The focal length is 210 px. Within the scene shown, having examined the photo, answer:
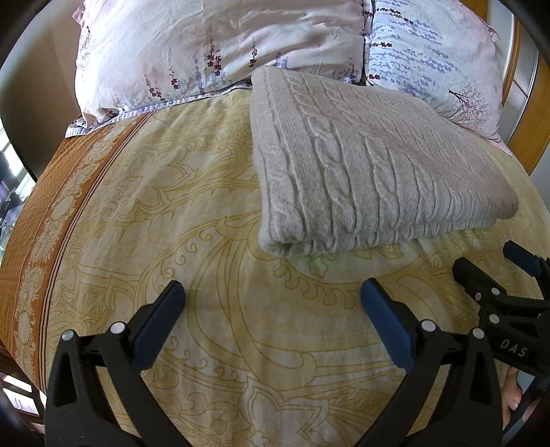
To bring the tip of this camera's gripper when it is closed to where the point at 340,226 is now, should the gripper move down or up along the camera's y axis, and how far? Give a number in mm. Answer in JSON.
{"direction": "up", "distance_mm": 34}

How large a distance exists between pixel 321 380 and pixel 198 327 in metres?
0.068

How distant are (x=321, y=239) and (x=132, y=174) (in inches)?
7.34

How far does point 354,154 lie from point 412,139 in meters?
0.067

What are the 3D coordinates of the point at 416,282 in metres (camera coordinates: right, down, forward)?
(0.092, 0.038, 0.110)

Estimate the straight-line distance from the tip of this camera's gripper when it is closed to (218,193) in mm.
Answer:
73

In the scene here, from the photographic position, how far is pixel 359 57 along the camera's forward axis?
24.2 cm

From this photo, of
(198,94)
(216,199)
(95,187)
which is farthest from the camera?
(198,94)

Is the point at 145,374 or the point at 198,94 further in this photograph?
the point at 198,94

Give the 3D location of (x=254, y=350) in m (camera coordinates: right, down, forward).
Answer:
(-0.010, 0.062, 0.090)

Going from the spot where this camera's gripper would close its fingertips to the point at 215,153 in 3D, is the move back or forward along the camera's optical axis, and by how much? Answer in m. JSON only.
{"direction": "forward", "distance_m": 0.048}

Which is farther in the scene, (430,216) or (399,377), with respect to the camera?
(430,216)

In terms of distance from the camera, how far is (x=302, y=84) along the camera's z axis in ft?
0.468

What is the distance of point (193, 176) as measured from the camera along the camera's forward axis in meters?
0.166

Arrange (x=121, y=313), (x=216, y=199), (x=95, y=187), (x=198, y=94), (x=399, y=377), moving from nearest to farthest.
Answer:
(x=399, y=377), (x=121, y=313), (x=216, y=199), (x=95, y=187), (x=198, y=94)

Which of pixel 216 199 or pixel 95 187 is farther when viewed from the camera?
pixel 95 187

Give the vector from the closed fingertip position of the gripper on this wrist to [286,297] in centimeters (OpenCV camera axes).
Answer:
(0.7, 0.5, -2.1)

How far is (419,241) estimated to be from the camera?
12.7cm

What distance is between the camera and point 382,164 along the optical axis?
0.100 metres

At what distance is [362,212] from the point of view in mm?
100

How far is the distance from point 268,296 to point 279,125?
0.098 metres

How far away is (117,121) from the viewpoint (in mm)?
270

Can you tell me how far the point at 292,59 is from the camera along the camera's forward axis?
22.7 cm

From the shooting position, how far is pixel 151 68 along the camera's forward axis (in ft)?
0.656

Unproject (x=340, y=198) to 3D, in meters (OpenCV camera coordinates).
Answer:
(0.033, -0.013, 0.099)

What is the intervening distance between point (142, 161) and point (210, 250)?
144 millimetres

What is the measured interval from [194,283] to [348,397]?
0.105m
